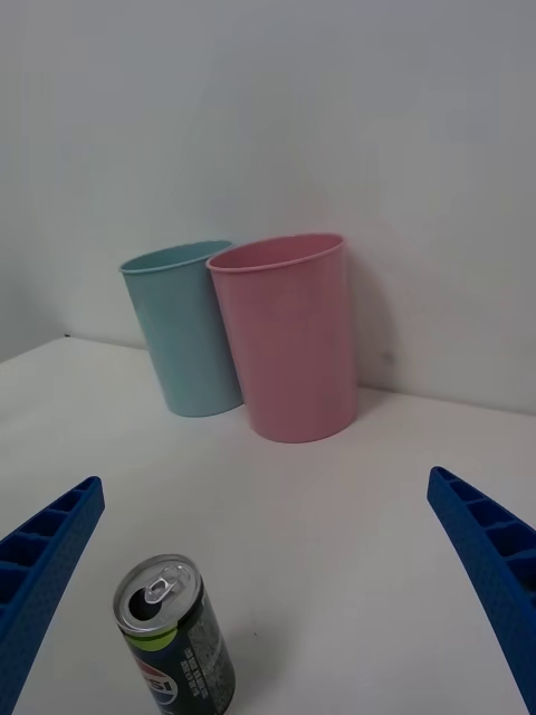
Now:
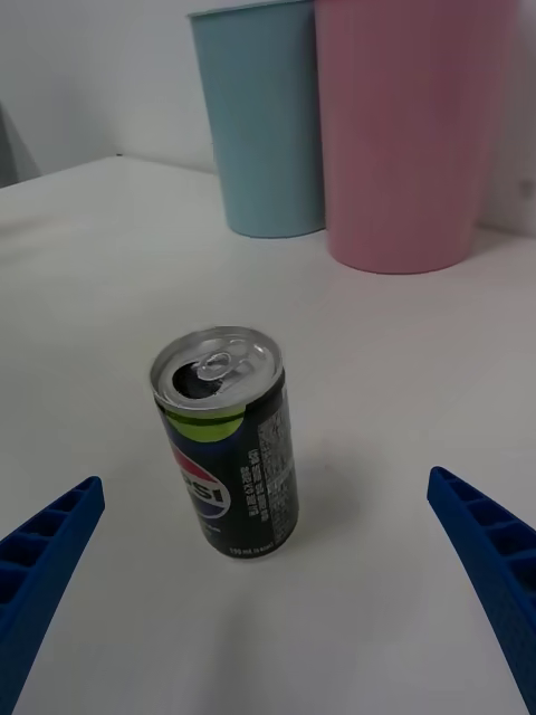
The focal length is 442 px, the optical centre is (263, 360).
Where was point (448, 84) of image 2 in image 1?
[308, 317]
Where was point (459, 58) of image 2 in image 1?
[311, 303]
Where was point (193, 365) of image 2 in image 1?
[142, 591]
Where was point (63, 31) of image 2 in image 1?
[13, 245]
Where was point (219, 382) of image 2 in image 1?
[160, 603]
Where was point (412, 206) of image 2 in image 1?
[303, 394]
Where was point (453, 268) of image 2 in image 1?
[346, 430]
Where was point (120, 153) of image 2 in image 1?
[67, 334]
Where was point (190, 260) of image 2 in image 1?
[136, 446]
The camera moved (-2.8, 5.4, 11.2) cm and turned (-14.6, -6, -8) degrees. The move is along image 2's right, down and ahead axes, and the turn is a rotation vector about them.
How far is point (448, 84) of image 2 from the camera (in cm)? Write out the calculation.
Same point in image 1: (308, 317)
Lens distortion: too large to triangulate
Estimated depth ≈ 31.9 cm
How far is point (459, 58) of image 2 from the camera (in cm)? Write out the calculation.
Same point in image 1: (311, 303)
Lens distortion: too large to triangulate
Estimated depth ≈ 31.0 cm
